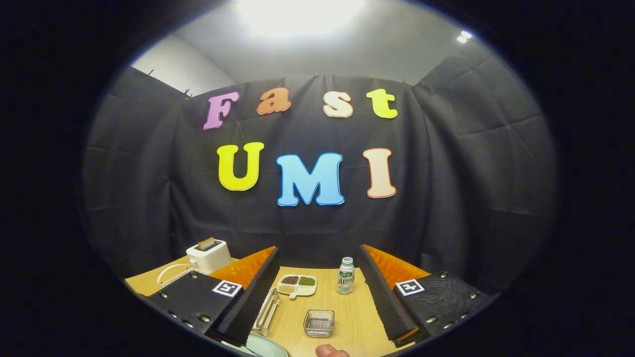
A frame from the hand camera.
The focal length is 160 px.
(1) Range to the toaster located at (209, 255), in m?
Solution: 0.492 meters
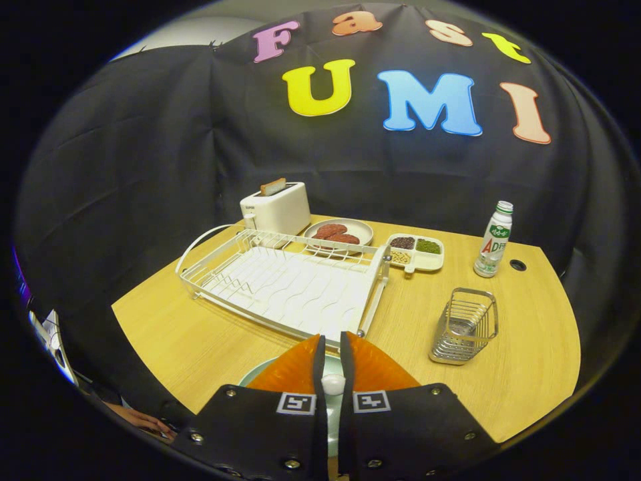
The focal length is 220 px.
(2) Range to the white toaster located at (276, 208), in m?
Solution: 0.574 meters
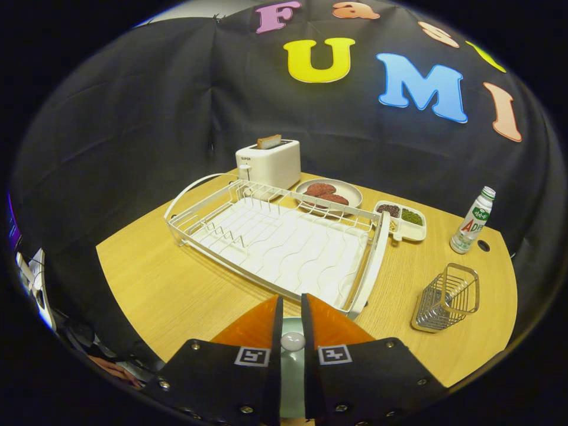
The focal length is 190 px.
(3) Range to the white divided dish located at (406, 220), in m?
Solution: 0.437 meters
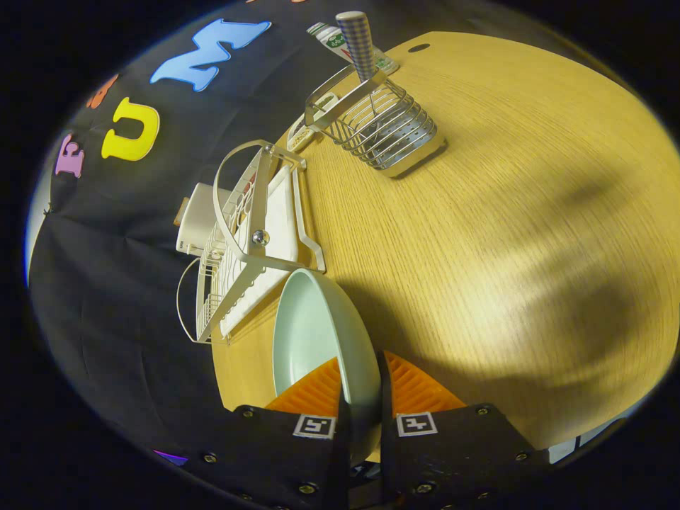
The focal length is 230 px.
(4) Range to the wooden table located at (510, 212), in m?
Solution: 0.122 meters
